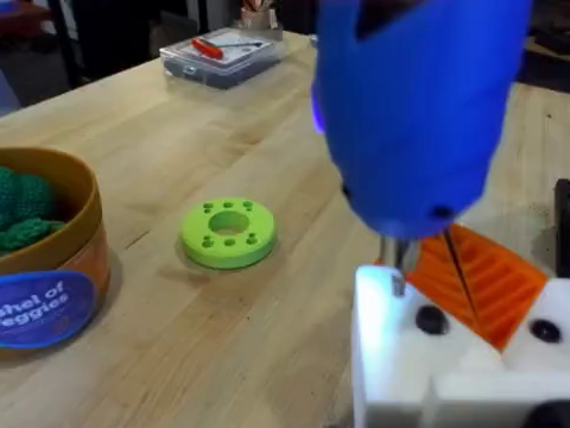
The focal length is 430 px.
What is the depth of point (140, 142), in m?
0.550
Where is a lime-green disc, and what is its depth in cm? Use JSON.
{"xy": [229, 225], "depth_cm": 42.6}
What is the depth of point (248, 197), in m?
0.477
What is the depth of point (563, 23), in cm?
195.8
